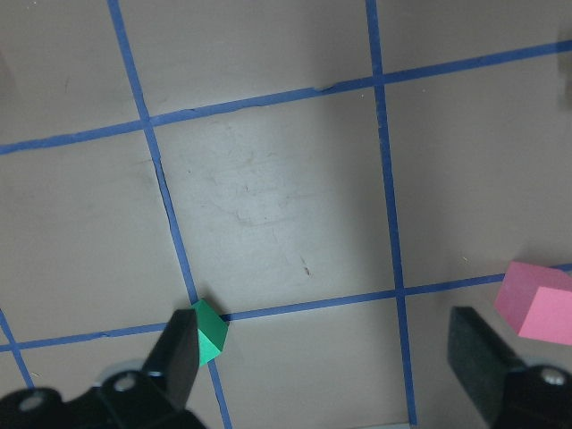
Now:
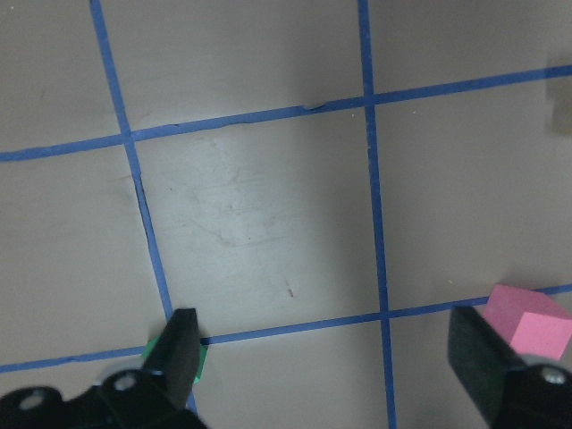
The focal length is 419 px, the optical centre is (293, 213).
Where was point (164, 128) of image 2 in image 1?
[181, 113]
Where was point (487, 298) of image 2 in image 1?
[503, 275]
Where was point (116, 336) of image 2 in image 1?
[142, 313]
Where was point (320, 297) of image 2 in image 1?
[335, 274]
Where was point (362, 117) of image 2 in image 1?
[372, 97]
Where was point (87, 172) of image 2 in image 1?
[110, 158]
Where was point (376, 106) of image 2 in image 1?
[385, 86]
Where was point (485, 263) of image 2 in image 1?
[500, 239]
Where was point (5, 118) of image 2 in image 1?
[34, 108]
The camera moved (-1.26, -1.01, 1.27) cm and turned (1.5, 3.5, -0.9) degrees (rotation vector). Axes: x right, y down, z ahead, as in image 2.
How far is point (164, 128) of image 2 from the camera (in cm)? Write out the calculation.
Match in image 1: (181, 113)
Lens distortion: small
Corrected for the turn = (181, 113) rotated by (-1.5, -3.5, 0.9) degrees = (155, 121)
Disparity in x = 155 - 164 = -9 px, too small to triangulate
Estimated depth ≈ 40.8 cm
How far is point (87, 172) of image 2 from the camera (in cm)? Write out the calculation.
Match in image 1: (110, 158)
Lens distortion: small
Corrected for the turn = (110, 158) rotated by (-1.5, -3.5, 0.9) degrees = (80, 165)
Disparity in x = 80 - 87 = -7 px, too small to triangulate
Estimated depth ≈ 41.8 cm
